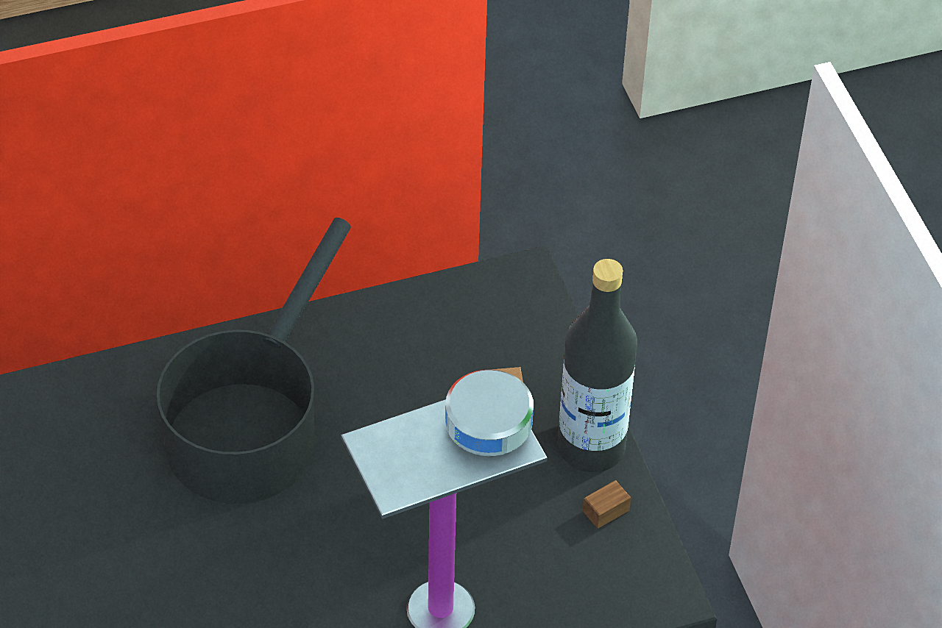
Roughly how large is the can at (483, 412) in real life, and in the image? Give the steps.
True size: about 8.4 cm
Edges: (445, 412), (533, 412)
Apparent size = 533 - 445 = 88 px
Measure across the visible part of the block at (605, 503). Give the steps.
True size: about 4.9 cm
Edges: (586, 515), (626, 492)
Apparent size = sqrt((626 - 586)^2 + (515 - 492)^2) = 46 px
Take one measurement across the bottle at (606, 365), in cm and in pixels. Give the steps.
True size: about 7.4 cm
Edges: (564, 362), (634, 368)
Apparent size = sqrt((634 - 564)^2 + (368 - 362)^2) = 70 px
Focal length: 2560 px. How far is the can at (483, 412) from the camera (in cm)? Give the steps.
Depth = focal length * true size / apparent size = 2560 * 8.4 / 88 = 244.4 cm
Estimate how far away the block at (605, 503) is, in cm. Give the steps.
Depth = focal length * true size / apparent size = 2560 * 4.9 / 46 = 272.7 cm
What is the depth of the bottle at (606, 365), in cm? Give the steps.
Depth = focal length * true size / apparent size = 2560 * 7.4 / 70 = 270.6 cm
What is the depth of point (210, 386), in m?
2.88
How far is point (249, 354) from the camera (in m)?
2.85
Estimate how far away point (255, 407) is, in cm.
286.9
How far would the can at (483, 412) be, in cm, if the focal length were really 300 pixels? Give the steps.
Depth = focal length * true size / apparent size = 300 * 8.4 / 88 = 28.6 cm
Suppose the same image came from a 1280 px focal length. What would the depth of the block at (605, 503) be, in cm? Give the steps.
Depth = focal length * true size / apparent size = 1280 * 4.9 / 46 = 136.3 cm
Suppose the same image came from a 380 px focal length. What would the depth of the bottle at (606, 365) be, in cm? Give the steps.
Depth = focal length * true size / apparent size = 380 * 7.4 / 70 = 40.2 cm
